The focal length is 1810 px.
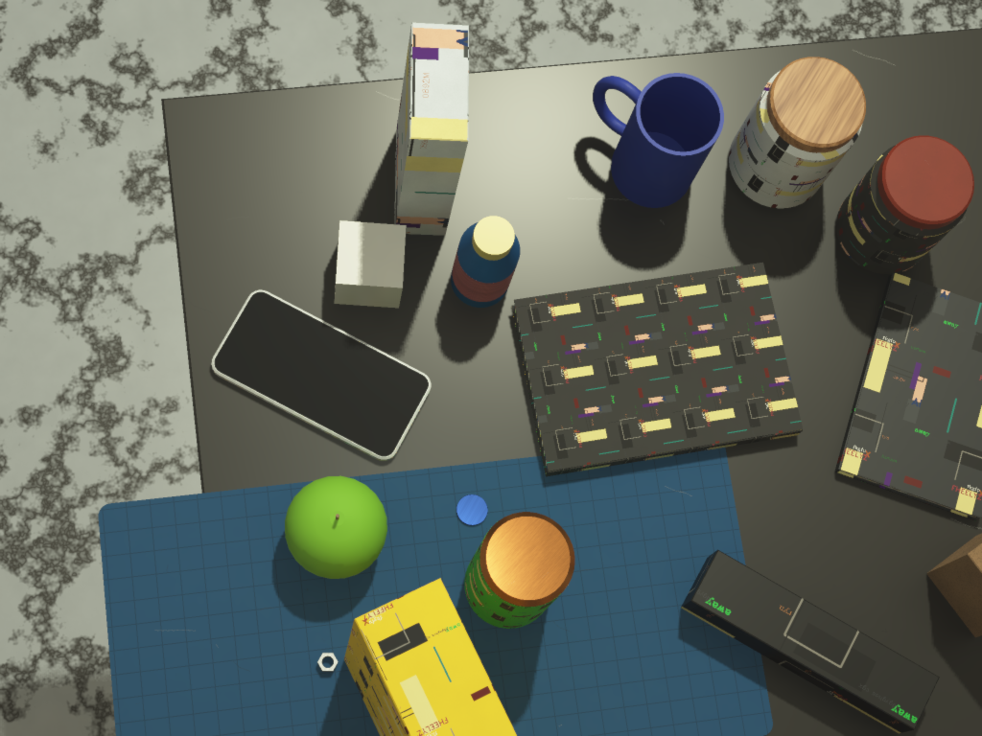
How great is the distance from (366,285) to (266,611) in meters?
0.25

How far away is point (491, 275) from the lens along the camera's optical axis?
52.78 inches

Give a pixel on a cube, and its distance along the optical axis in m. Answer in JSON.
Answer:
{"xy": [370, 264], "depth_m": 1.359}

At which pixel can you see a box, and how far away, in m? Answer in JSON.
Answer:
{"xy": [810, 642], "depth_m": 1.329}

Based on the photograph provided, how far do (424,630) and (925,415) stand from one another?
0.50 m

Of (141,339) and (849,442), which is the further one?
(141,339)

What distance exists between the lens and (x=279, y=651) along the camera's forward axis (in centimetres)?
132.3

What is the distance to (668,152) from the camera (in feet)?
4.41

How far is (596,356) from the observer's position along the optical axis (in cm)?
139.3

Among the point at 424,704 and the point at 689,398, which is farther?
the point at 689,398

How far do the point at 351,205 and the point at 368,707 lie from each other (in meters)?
0.39

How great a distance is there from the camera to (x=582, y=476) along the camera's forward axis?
54.44 inches

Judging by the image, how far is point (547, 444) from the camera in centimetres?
137.0

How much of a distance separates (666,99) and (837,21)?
4.031 feet

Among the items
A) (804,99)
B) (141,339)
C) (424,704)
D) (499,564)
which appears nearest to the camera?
(424,704)

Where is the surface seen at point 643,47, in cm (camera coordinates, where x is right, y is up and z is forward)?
(21.2, 44.4, 250.1)

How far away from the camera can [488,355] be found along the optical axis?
140.2cm

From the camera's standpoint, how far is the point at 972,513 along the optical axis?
1397 mm

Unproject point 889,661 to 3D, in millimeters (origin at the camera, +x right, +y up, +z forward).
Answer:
(294, -217, 1331)
